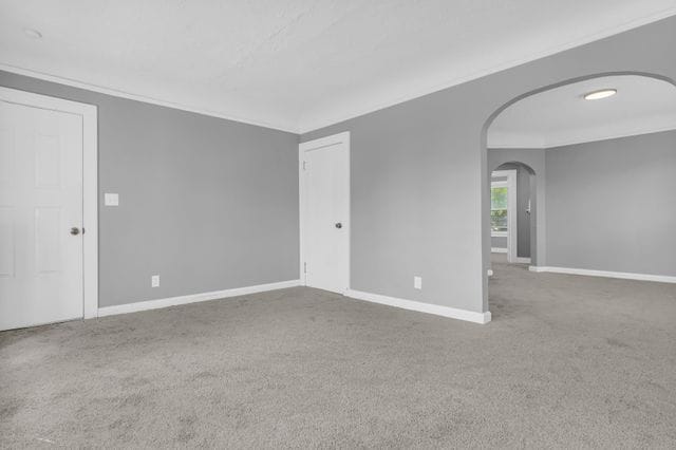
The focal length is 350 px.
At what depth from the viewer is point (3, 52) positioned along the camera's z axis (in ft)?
9.48

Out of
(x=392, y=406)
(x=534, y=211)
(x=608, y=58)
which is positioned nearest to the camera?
(x=392, y=406)

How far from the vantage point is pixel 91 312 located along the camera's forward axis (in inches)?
132

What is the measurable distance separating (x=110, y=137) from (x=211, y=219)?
1.30 metres

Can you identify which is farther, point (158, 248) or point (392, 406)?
point (158, 248)

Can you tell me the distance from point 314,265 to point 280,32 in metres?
2.98

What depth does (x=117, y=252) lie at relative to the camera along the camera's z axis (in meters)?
3.50

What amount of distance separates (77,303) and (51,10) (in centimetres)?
244

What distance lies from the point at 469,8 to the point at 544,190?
5169 mm

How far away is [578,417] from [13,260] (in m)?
4.19

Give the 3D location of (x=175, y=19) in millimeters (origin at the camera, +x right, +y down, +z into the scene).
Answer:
(-1173, -1487, 2523)

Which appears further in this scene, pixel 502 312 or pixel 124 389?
pixel 502 312

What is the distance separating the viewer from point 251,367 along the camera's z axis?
2.22m

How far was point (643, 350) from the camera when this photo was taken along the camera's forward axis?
2482mm

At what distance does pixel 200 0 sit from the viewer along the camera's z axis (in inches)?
90.7

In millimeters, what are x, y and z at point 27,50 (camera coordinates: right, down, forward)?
(-2579, -1454, 2900)

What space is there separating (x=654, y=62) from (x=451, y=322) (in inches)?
93.2

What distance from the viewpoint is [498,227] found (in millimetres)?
9773

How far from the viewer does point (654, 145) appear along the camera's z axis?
5.47 m

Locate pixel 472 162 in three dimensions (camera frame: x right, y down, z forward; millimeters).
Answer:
(1236, -577, 3199)

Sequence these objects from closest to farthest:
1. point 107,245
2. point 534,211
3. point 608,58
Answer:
point 608,58 < point 107,245 < point 534,211

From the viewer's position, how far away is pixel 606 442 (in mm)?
1459

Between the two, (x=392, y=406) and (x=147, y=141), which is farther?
(x=147, y=141)
